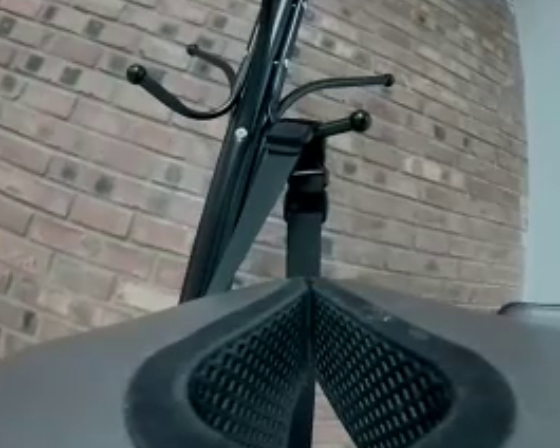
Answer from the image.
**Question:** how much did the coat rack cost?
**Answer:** Can't tell from a photo

**Question:** the dark strap located at 303,212 or the point at 81,263 nearer to camera
Answer in a sentence.
**Answer:** Out of the dark strap located at 303,212 and the point at 81,263, closest to the camera is the dark strap located at 303,212.

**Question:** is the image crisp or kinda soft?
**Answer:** A bit soft and grainy

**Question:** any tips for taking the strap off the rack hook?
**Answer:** Lift it up and over the knob at the hook's end rather than pulling sideways, so the rack doesn't tip.

**Question:** What's the range from the camera to the point at 227,332 (mm)? Answer in a sentence.
**Answer:** The distance between the lens and the point at 227,332 is 80 millimetres.

